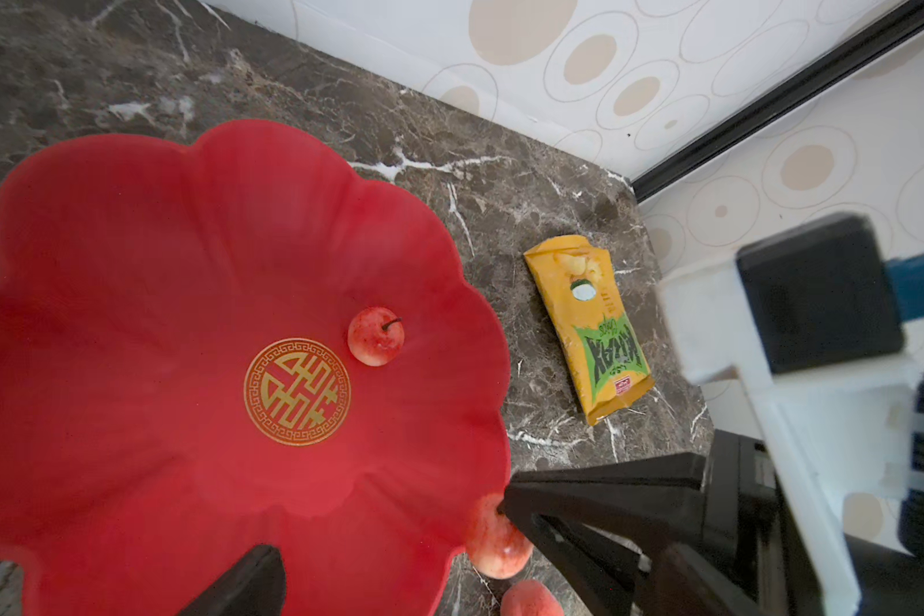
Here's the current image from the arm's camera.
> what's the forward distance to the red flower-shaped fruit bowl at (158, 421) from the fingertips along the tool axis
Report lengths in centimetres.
Depth-wise, along the approach, the red flower-shaped fruit bowl lies in front of the fingers by 8.5 cm.
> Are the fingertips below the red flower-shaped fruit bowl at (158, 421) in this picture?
Yes.
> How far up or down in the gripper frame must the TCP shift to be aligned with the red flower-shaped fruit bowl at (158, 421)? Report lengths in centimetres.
In gripper coordinates, the vertical correction needed to align with the red flower-shaped fruit bowl at (158, 421) is 2.4 cm down.
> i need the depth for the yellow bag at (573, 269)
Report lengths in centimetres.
Looking through the camera, the yellow bag is about 42.7 cm away.
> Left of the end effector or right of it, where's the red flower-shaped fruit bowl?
The lateral correction needed for the red flower-shaped fruit bowl is to the left.
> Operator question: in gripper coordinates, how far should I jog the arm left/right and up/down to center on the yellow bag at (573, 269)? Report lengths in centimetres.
The alignment correction needed for the yellow bag at (573, 269) in gripper coordinates is 11.5 cm right and 3.5 cm down.
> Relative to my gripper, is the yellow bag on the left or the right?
To line up with the yellow bag, the gripper must shift right.
